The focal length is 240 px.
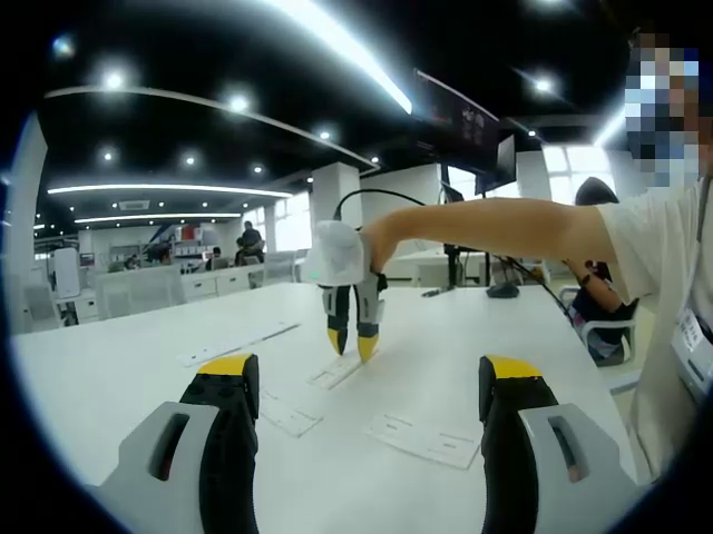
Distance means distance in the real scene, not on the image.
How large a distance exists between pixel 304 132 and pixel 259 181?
2.287 m

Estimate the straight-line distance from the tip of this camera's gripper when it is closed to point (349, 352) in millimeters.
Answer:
284

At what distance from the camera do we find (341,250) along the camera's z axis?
26.4cm

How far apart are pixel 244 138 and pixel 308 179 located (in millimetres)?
2250

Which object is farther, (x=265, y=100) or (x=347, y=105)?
(x=347, y=105)

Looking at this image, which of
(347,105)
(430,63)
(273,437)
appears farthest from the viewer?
(347,105)

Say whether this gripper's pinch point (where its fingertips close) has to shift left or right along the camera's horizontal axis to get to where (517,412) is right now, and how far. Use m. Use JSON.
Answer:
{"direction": "right", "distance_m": 0.055}

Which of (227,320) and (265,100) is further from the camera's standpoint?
(265,100)

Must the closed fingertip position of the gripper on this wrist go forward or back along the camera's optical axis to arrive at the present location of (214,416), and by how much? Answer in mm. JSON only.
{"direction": "back", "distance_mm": 69}

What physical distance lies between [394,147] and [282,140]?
2106 mm

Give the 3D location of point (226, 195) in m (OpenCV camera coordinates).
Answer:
(-3.571, -1.668, 5.095)

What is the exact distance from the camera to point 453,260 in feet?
3.293

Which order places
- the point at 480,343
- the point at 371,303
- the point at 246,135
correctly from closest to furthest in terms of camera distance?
the point at 371,303
the point at 480,343
the point at 246,135

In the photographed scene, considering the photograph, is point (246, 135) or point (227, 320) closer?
point (227, 320)

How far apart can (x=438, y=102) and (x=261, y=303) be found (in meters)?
1.081

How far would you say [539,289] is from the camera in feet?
2.063

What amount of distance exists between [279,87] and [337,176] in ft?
8.367

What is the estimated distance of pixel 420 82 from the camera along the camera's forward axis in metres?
0.749

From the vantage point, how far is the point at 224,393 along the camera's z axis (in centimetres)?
7.0

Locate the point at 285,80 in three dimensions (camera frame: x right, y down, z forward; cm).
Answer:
(-94.8, -209.8, 204.0)

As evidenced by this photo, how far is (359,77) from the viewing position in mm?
2186

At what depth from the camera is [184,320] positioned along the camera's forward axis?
0.558 metres

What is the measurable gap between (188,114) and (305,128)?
1.854m

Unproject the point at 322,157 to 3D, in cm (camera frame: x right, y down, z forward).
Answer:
(-89.5, -207.0, 437.0)

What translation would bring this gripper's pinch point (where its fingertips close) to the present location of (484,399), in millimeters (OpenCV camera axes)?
(54, 11, -43)

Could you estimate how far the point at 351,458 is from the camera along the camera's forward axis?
15.2cm

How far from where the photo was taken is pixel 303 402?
24.2 centimetres
